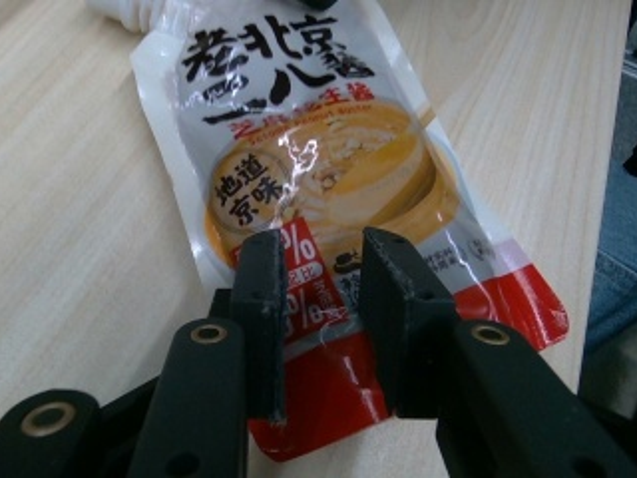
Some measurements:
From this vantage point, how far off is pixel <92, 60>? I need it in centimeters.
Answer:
14.3 centimeters
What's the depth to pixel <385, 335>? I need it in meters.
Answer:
0.079 meters
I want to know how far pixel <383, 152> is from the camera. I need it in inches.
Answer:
4.3 inches
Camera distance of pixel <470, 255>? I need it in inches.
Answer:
4.0 inches
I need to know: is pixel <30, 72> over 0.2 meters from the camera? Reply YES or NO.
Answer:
NO
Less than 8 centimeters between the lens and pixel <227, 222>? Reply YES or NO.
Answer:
NO
